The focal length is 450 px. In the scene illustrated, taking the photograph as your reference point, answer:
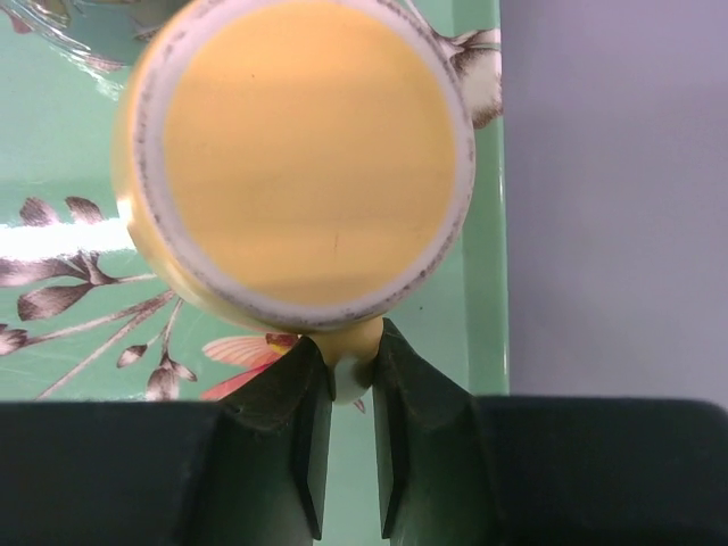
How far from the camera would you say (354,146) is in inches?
3.78

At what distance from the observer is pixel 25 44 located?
140 millimetres

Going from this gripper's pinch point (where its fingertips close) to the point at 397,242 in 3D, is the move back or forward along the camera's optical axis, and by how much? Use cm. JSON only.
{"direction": "back", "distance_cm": 5.0}

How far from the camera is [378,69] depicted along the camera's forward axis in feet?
0.318

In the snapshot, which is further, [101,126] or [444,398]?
[101,126]

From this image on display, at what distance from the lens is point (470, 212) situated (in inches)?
7.61

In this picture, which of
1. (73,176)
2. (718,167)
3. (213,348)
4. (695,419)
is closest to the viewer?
(695,419)

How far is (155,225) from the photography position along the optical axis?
8.5 centimetres

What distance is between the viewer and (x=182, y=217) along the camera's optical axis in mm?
86

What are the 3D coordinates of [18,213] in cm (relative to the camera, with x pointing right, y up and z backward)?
(-11.3, 1.9, -14.6)

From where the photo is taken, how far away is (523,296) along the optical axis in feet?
0.689

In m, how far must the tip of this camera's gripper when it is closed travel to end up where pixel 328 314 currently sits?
0.054

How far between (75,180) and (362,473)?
16.3 cm

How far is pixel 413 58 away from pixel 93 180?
11.6 cm

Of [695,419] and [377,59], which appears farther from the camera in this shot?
[377,59]

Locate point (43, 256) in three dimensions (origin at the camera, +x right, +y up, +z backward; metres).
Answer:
(-0.108, 0.005, -0.150)

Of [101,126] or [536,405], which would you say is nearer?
[536,405]

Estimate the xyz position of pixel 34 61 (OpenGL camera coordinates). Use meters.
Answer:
(-0.104, 0.067, -0.141)

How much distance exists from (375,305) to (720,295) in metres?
0.251

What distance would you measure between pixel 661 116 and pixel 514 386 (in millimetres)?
151

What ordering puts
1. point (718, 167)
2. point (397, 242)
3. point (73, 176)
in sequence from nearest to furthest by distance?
point (397, 242), point (73, 176), point (718, 167)

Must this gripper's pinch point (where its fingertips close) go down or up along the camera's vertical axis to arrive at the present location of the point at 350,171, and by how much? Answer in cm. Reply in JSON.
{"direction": "up", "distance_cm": 4.0}

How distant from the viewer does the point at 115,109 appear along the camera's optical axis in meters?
0.150

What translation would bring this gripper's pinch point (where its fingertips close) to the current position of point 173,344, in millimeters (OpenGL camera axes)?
(-68, -8, -18)

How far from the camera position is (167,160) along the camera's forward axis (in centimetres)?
8.5

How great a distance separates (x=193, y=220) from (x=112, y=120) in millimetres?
92
